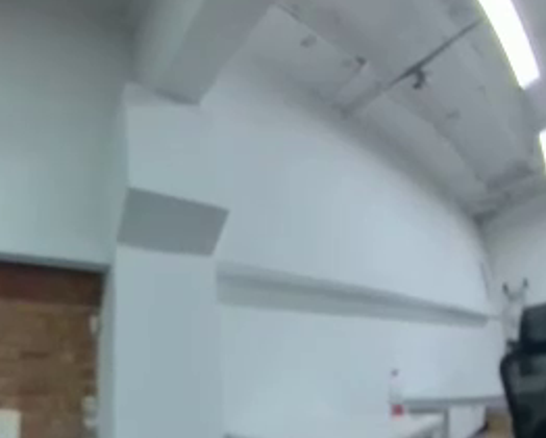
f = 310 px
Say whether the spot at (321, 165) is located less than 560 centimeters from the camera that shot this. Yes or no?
Yes
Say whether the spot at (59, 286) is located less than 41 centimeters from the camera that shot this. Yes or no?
No
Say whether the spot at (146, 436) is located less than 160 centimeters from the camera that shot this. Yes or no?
Yes
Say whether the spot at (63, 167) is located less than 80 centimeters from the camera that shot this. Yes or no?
No
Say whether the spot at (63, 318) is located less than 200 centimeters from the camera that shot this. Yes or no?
Yes
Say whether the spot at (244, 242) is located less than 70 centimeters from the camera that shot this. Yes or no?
No
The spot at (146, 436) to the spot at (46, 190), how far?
95.6 centimeters
